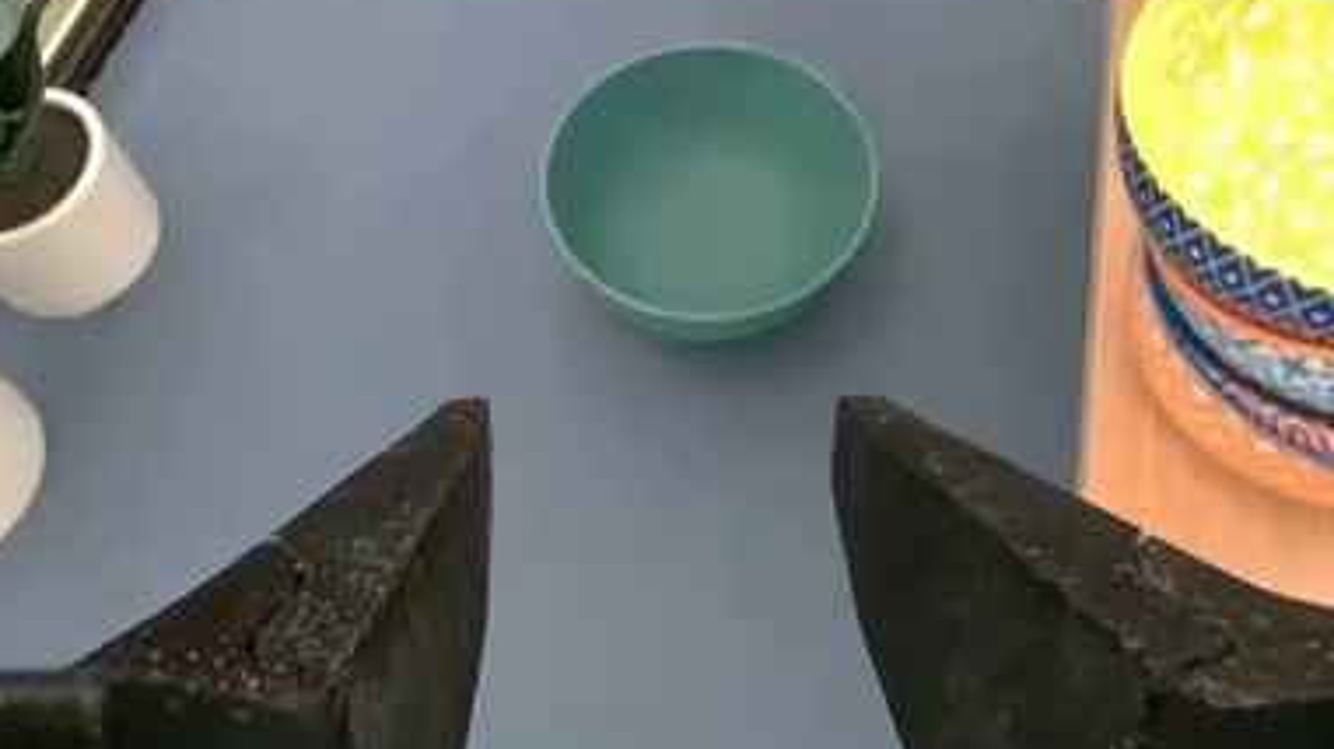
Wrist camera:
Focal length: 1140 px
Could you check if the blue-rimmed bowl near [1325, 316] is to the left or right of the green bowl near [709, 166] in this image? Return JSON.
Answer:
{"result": "right"}
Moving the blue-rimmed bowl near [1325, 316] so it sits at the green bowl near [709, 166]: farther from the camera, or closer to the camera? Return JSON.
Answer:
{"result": "farther"}
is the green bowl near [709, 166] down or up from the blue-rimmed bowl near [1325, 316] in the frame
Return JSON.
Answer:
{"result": "up"}
